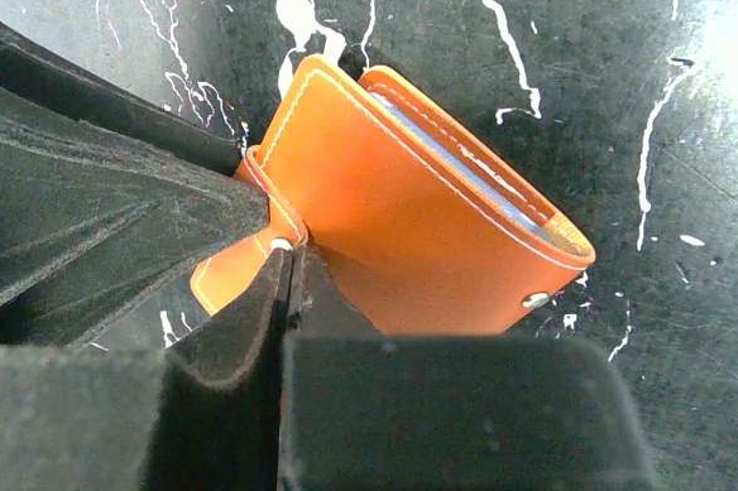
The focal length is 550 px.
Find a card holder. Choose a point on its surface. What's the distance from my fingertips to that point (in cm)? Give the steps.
Where the fingertips would meet: pixel (294, 258), depth ≈ 14.9 cm
Card holder: pixel (420, 213), depth ≈ 13.1 cm
Ahead = object depth − fingertip depth = 13.1 − 14.9 = -1.8 cm
Right of the fingertips ≈ 3.1 cm
Down from the fingertips ≈ -1.3 cm
Straight-line distance = √(ahead² + right² + down²) = √((-1.8)² + 3.1² + (-1.3)²) = 3.8 cm
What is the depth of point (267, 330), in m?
0.086
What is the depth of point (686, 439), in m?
0.141
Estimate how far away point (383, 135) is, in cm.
12.8
